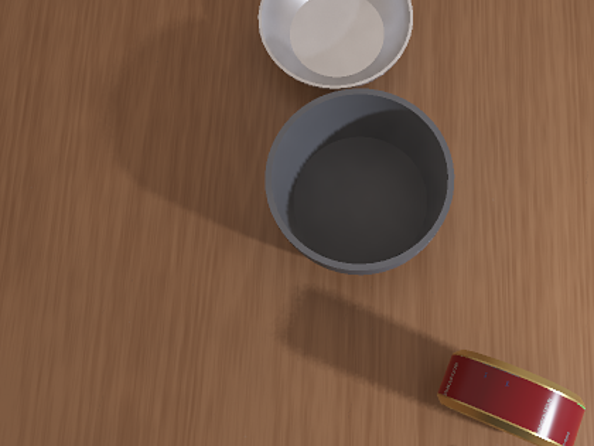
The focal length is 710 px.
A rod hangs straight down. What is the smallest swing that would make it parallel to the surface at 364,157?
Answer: 90°.
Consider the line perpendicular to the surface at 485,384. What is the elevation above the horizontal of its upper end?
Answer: 58°.
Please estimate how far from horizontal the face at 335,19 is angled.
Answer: 0°.
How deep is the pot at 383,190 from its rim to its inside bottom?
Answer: 6 centimeters.
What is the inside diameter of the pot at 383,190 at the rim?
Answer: 11 centimeters.
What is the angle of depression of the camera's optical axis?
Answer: 76°.
